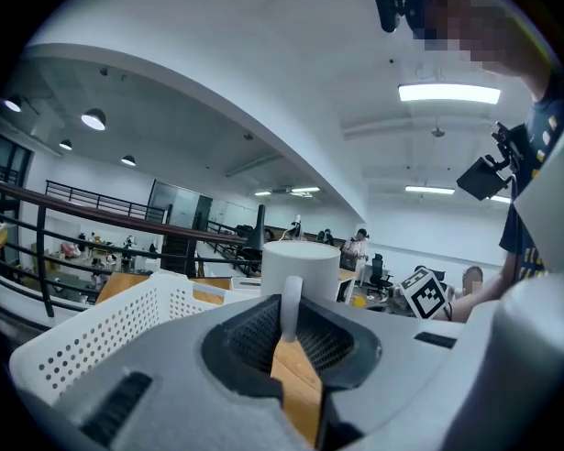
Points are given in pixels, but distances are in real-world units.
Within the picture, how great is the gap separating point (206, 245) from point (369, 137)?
5.441 metres

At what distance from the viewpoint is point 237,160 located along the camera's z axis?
15.312 ft

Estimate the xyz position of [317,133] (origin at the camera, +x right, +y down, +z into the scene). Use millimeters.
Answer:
(561, -1468, 1921)

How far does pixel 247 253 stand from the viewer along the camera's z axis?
311.7 centimetres

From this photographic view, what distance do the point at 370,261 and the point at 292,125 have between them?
4.438 meters

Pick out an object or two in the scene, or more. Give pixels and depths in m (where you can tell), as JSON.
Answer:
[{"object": "basket", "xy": [104, 329]}, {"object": "mug", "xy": [300, 266], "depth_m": 0.106}, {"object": "handle", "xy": [291, 302], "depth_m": 0.096}]

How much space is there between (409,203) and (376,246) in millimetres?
1748

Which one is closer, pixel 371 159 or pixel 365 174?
pixel 371 159

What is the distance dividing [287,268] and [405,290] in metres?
0.233

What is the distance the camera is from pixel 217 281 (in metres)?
0.770

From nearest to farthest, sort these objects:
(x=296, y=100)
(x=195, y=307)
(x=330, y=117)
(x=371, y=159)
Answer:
(x=195, y=307), (x=296, y=100), (x=330, y=117), (x=371, y=159)

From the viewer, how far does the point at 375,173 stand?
3.318 meters

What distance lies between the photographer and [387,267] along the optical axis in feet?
11.749

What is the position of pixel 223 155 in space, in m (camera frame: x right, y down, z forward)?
(-2.066, -2.475, 4.371)

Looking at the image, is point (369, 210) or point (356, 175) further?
point (369, 210)

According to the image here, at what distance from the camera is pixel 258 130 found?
1294 mm

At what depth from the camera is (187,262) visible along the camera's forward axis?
95.2 centimetres

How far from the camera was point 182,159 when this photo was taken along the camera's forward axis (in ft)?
14.302
